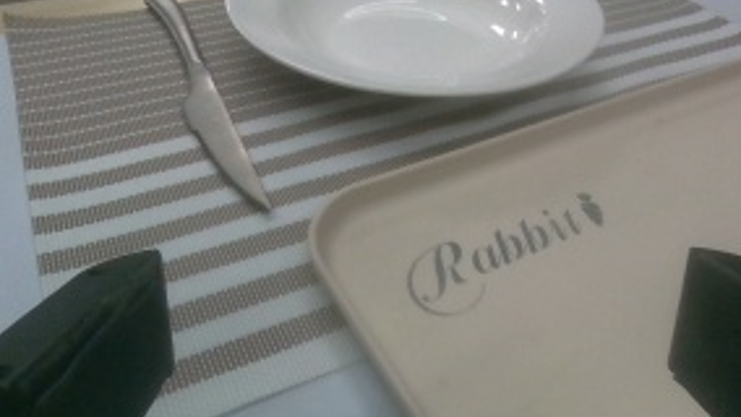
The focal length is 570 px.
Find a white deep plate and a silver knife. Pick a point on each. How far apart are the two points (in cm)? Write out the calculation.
White deep plate: pixel (408, 11), depth ≈ 36.5 cm
Silver knife: pixel (202, 105), depth ≈ 28.8 cm
Difference in the image plane ≈ 13.6 cm
Depth difference = 36.5 − 28.8 = 7.7 cm
Total distance = √(difference in the image plane² + depth difference²) = √(13.6² + 7.7²) = 15.6 cm
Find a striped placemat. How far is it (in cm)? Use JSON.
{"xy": [129, 191], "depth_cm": 24.8}
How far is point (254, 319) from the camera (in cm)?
20.4
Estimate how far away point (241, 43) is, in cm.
34.4
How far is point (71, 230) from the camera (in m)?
0.230
